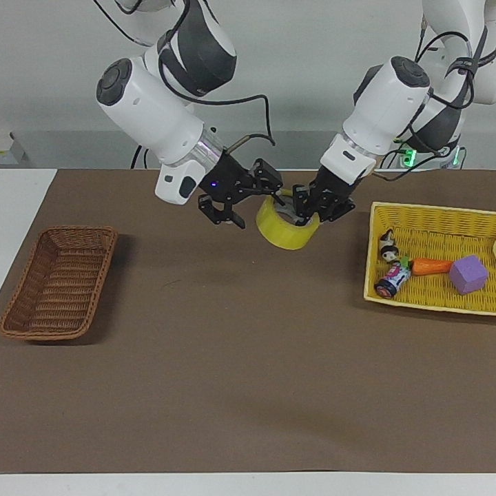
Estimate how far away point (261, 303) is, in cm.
98.7
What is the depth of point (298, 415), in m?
0.835
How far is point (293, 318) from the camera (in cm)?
96.4
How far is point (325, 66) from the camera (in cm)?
166.6
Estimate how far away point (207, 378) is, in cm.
88.0
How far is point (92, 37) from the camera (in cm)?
155.5
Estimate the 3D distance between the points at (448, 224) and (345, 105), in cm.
92.9
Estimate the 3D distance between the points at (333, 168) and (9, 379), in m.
0.789
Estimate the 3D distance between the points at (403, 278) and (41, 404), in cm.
80.1
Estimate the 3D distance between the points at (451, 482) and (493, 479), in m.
0.078
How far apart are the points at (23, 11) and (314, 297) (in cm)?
145.4
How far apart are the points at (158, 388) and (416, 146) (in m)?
0.690
